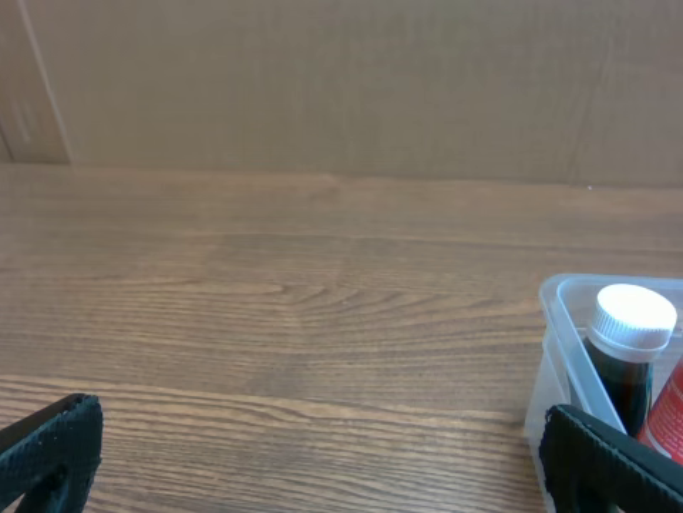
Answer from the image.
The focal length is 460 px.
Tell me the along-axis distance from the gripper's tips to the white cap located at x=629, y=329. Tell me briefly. Something like 3.3 inches.
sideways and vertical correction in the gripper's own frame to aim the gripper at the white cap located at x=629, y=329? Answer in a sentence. It's 5.0 inches to the right and 1.4 inches down in the gripper's frame.
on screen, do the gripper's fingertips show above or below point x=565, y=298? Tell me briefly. The gripper's fingertips appear below point x=565, y=298 in the image.
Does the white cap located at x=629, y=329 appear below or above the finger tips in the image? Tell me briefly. In the image, the white cap located at x=629, y=329 is above the finger tips.
